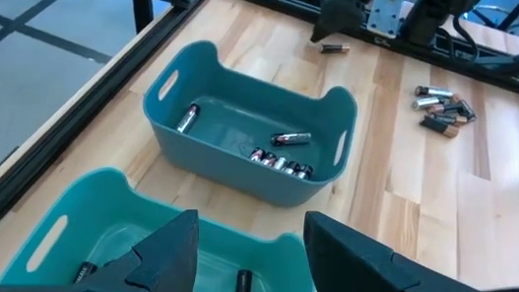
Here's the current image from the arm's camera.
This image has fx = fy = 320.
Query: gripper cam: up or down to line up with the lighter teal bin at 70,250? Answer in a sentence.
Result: I'd say down.
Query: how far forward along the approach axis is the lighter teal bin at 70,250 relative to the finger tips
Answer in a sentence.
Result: That'd be 14 cm.
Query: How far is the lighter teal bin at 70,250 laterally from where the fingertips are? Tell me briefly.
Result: 14 cm left, more or less.
